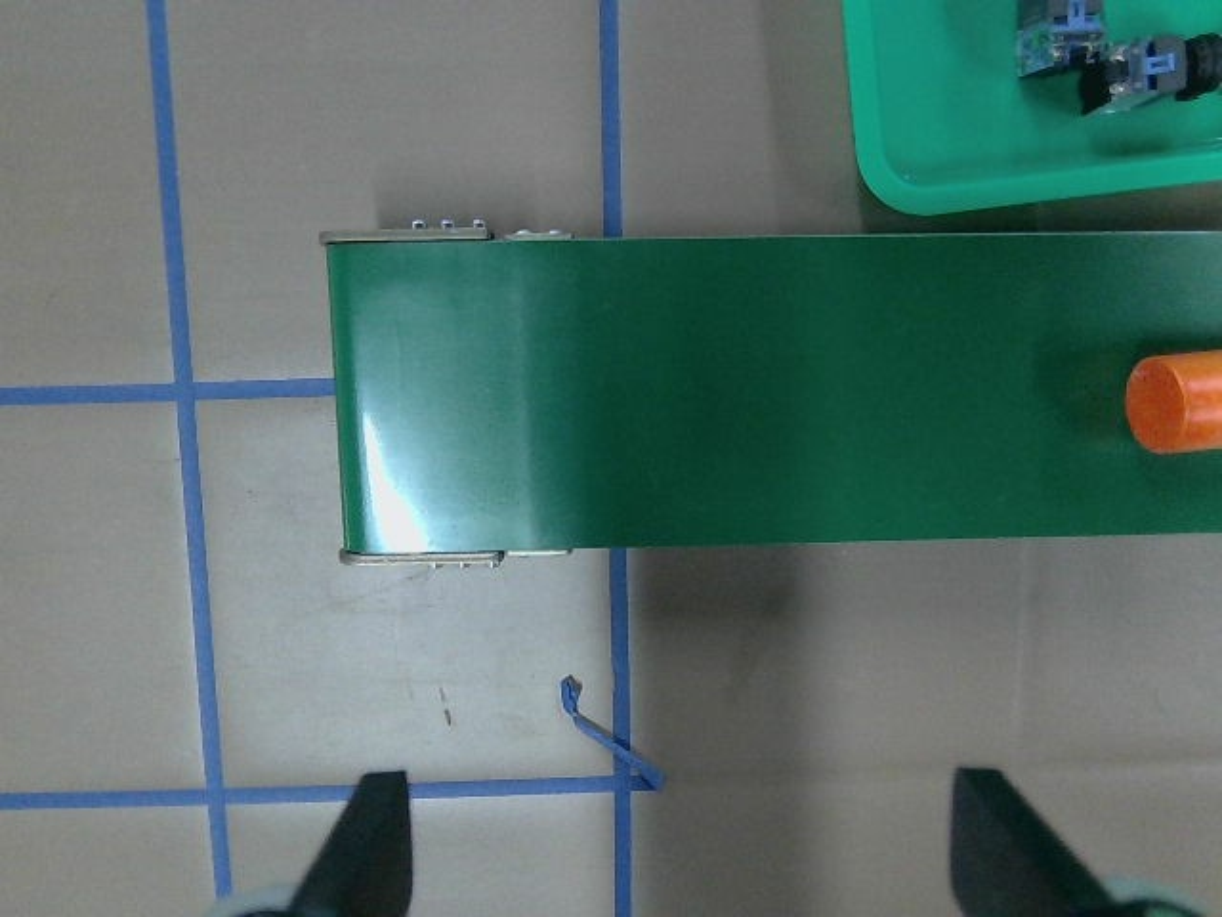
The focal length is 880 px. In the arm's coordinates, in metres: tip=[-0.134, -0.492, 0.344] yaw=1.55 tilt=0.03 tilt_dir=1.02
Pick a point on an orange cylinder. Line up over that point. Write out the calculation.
Orange cylinder: at (1173, 396)
Spot straight below the gripper: (626, 512)
Gap right in the picture ~ 0.255 m
Gap up in the picture ~ 0.056 m
Picture right, in the arm's axes = (cos(yaw), sin(yaw)) = (cos(1.55), sin(1.55)) = (0.021, 1.000)
Picture up, in the arm's axes = (-sin(yaw), cos(yaw)) = (-1.000, 0.021)
Move = gap right * picture right + gap up * picture up = 0.255 * (0.021, 1.000) + 0.056 * (-1.000, 0.021) = (-0.051, 0.256) m
New position = tip + move = (-0.134, -0.492) + (-0.051, 0.256) = (-0.185, -0.236) m
Length of the move = sqrt((-0.051)**2 + 0.256**2) = 0.261 m
Lined up before moving (within 0.02 m)? 0.261 >= 0.02, so no
